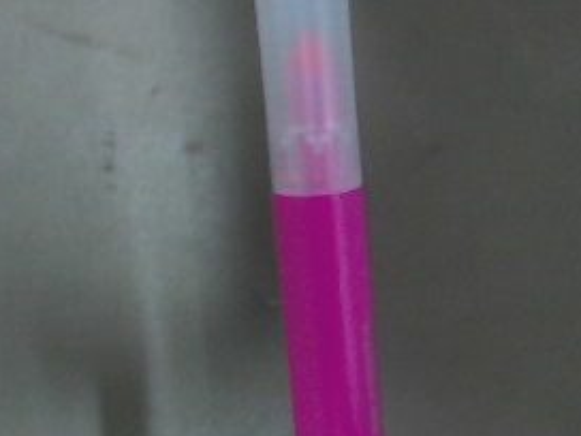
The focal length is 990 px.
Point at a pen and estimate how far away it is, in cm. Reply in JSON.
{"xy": [300, 9], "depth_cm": 16.2}
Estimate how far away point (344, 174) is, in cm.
16.4
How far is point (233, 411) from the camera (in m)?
0.181
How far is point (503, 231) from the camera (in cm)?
17.6
